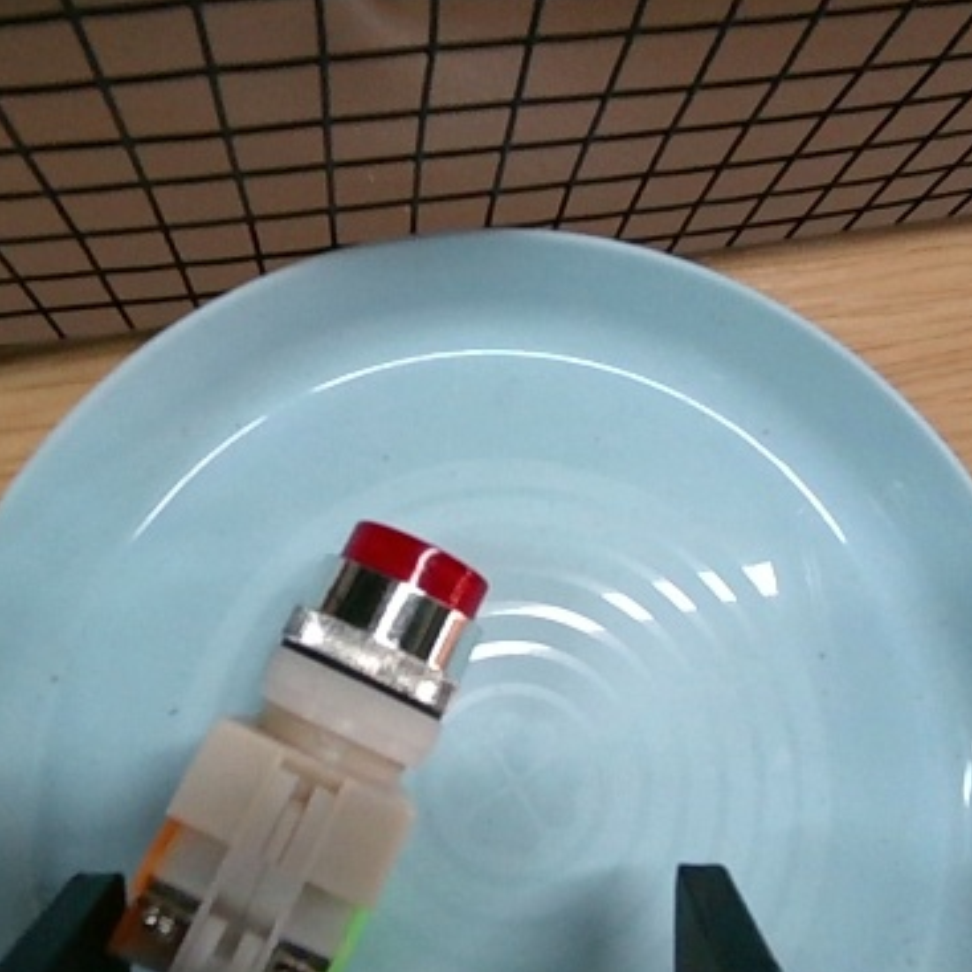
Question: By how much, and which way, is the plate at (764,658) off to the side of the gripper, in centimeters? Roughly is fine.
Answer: 6 to the right

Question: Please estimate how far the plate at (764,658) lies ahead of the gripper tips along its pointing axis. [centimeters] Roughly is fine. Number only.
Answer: 2

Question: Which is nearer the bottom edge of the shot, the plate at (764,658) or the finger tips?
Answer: the finger tips

